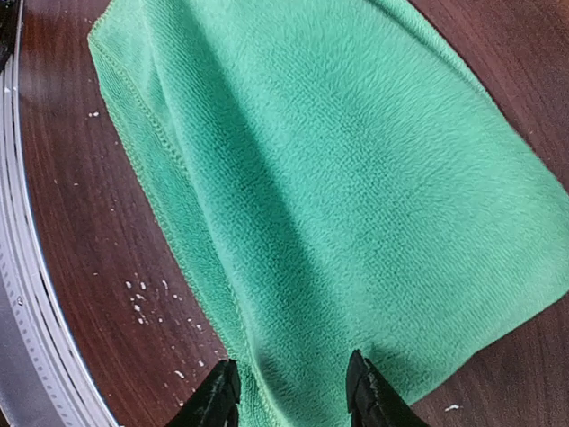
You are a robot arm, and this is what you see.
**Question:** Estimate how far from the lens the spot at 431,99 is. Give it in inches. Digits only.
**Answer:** 4.0

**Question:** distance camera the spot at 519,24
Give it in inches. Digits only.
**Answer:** 3.6

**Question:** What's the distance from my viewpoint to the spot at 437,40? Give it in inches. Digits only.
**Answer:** 4.0

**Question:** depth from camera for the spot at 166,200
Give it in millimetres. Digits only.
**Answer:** 141

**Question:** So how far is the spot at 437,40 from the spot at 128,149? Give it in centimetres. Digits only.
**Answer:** 16.3

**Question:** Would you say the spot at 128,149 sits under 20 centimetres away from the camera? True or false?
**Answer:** true

